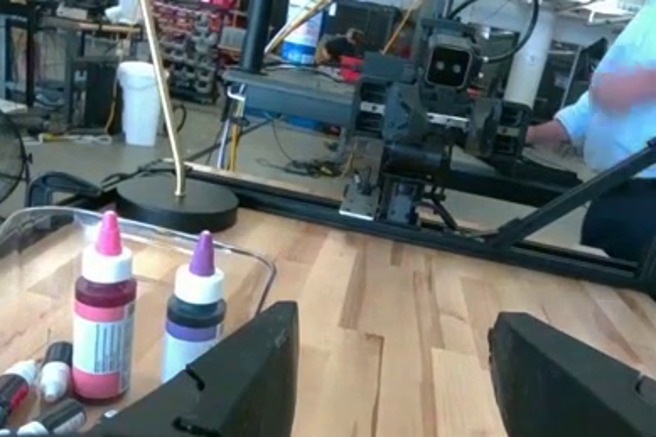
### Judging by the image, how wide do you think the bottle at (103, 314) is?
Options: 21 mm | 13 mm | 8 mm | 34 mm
34 mm

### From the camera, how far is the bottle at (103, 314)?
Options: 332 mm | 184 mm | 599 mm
332 mm

